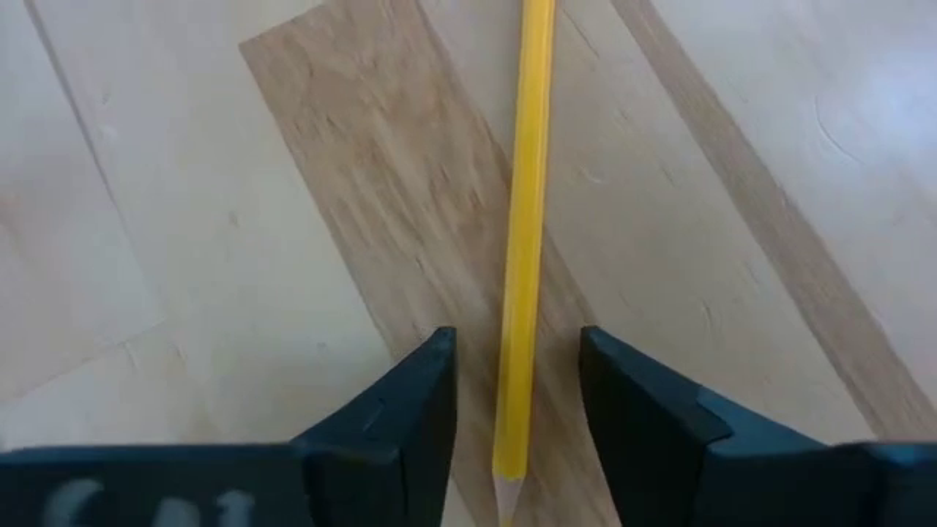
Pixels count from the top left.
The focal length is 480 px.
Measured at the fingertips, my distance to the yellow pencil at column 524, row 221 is 0.030 m.
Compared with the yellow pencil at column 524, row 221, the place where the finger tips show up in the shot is lower.
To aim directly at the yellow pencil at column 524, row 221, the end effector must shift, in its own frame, up.
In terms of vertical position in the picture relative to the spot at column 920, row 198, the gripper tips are further down.
